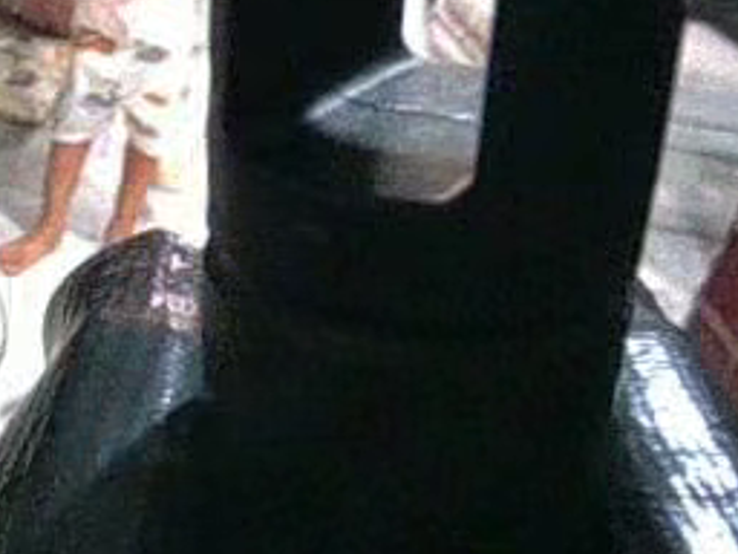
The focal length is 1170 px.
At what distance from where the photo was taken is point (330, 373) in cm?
5.9

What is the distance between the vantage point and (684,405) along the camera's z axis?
70 millimetres

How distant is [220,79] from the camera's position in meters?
0.066

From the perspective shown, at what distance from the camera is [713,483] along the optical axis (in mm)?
66

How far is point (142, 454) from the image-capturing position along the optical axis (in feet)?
0.207

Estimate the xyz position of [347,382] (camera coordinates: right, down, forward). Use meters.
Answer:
(-0.001, 0.005, 0.059)

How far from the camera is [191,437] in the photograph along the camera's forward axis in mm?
63

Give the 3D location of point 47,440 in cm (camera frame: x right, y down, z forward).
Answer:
(-1.8, 0.9, 6.4)

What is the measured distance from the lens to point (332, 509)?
0.061 metres

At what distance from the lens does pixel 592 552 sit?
0.064 meters

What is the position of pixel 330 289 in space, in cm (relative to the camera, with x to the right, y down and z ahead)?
(-0.2, 0.1, 5.8)

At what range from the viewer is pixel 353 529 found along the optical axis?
62 millimetres
